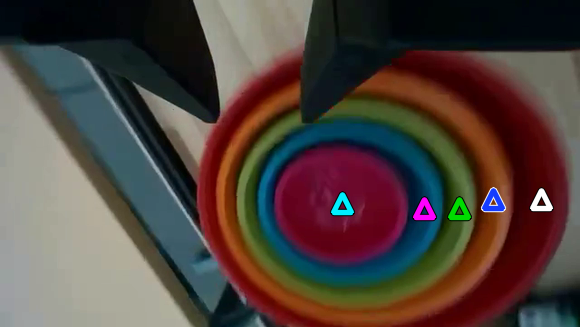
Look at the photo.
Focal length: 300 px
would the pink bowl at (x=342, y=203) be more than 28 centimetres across no
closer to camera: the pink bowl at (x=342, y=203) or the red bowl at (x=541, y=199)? red bowl
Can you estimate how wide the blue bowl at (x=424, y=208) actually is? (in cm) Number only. 15.2
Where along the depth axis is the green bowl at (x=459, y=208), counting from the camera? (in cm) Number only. 22.5
